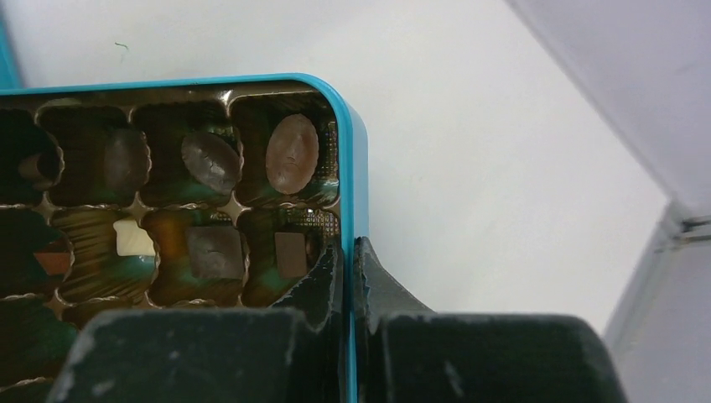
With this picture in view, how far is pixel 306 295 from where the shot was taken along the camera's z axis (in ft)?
0.28

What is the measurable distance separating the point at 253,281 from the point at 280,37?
0.789 ft

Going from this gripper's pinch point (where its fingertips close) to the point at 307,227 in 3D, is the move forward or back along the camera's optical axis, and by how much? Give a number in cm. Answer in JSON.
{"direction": "forward", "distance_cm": 3.3}

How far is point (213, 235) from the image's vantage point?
0.609 ft

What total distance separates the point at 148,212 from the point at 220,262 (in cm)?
4.6

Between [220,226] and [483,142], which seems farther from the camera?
[483,142]

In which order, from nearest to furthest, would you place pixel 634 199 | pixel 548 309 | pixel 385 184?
1. pixel 385 184
2. pixel 548 309
3. pixel 634 199

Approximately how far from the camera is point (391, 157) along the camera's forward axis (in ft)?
1.12

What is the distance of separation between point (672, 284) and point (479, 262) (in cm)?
31.0

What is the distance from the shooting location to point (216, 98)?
6.08 inches

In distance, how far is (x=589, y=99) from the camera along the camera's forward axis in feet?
1.50

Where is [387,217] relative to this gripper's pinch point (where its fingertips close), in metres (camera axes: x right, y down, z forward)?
(0.032, -0.004, 0.176)

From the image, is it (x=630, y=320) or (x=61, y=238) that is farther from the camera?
(x=630, y=320)

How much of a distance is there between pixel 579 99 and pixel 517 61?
0.325 feet

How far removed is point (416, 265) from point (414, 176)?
83mm

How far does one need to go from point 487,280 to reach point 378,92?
8.21 inches

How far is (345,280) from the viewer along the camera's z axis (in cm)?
10.9

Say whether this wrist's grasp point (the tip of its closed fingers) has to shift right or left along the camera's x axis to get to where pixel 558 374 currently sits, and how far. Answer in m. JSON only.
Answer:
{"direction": "right", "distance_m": 0.019}

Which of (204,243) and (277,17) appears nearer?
(204,243)

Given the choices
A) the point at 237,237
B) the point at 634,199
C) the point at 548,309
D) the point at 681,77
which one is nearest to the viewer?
the point at 237,237

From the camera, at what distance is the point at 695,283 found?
44.3 cm

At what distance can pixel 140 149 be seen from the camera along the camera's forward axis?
180 millimetres

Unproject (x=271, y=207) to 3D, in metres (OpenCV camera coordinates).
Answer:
(-0.041, 0.002, 0.179)

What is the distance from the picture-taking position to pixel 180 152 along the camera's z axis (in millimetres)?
181

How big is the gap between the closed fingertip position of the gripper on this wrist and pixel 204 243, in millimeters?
85

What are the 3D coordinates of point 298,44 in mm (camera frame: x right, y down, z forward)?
(-51, -146, 335)

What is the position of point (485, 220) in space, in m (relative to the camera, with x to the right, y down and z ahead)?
(0.132, 0.017, 0.361)
